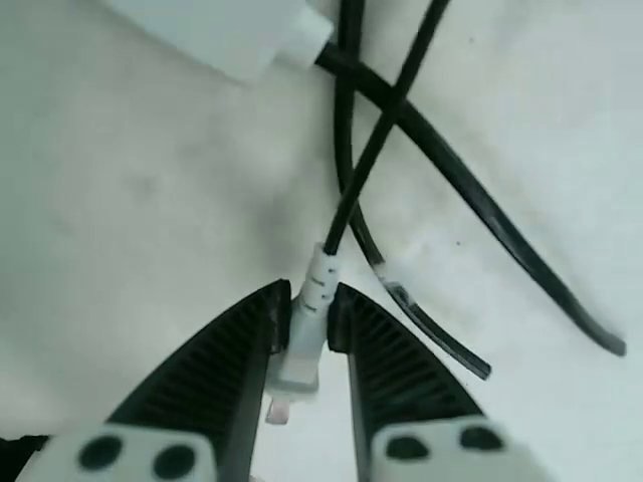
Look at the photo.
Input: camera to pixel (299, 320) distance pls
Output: 12.4 centimeters.
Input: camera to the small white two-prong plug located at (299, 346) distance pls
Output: 12.6 centimeters.
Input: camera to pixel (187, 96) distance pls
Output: 11.3 centimeters.
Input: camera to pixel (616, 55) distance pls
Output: 9.9 centimeters.
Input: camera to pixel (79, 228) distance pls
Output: 13.8 centimeters.
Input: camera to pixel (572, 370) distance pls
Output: 15.2 centimeters.
